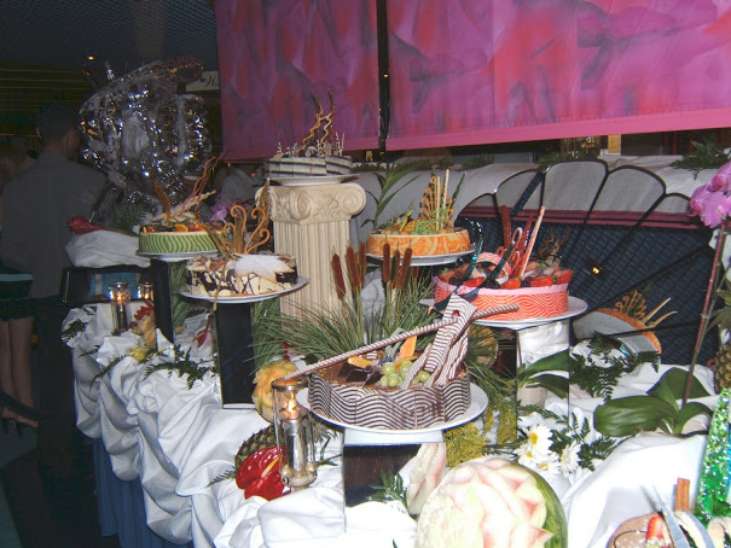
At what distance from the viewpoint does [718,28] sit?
1522 millimetres

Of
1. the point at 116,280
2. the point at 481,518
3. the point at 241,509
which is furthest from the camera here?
the point at 116,280

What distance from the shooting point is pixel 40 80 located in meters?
7.56

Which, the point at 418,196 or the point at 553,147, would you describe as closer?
the point at 418,196

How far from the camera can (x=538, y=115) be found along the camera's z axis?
2037mm

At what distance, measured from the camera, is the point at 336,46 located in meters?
3.01

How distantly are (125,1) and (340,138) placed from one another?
7.88 feet

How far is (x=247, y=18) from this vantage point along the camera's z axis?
365cm

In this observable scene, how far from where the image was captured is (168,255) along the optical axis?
1.85 metres

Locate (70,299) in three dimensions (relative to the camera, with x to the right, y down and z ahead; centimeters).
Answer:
(-115, 10, 245)

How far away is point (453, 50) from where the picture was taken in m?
2.35

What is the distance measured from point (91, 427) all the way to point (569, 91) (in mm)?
2069

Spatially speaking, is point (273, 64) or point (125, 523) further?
point (273, 64)

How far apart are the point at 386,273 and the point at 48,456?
7.86ft

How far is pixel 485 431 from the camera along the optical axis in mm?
1109

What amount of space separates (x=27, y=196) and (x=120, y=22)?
2543 millimetres

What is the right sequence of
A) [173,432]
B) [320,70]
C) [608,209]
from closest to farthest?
[173,432] < [608,209] < [320,70]

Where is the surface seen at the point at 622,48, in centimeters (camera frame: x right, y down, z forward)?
(72, -63, 174)

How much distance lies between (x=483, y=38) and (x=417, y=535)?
1.89 meters

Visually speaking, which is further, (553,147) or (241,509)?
(553,147)

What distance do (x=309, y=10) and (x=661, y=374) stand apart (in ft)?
8.33

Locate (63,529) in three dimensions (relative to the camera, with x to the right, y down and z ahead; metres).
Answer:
(-1.18, 1.00, 2.46)

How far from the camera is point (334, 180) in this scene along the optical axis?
5.84 ft
